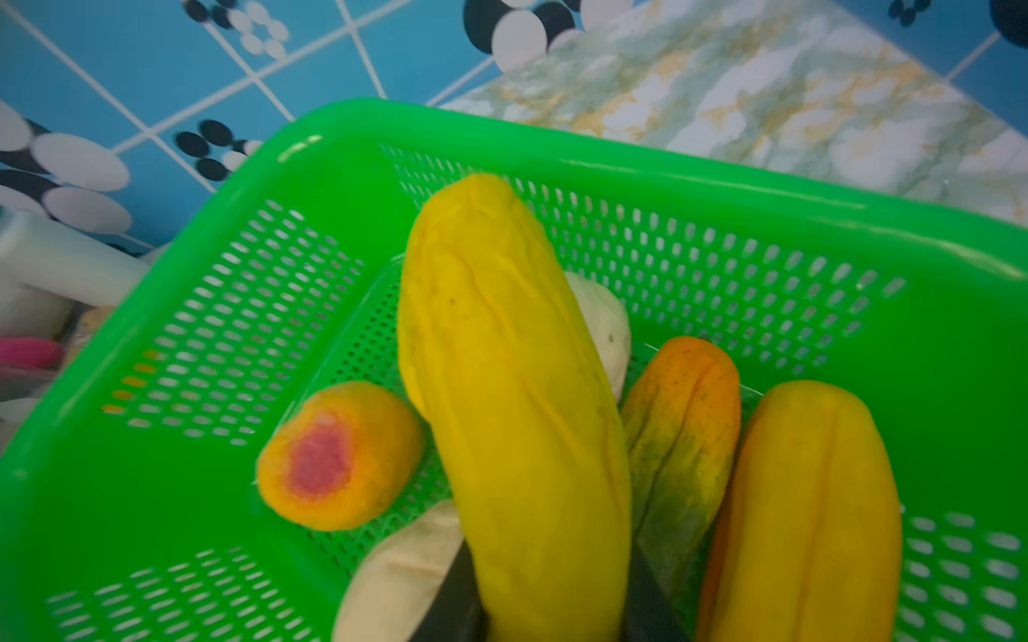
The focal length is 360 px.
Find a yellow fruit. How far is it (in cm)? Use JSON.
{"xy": [337, 462], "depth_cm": 16.0}
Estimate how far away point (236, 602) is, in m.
0.168
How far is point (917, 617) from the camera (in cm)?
12.0
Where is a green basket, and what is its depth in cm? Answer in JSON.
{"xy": [869, 292], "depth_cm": 13.0}
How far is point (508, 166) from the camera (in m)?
0.166
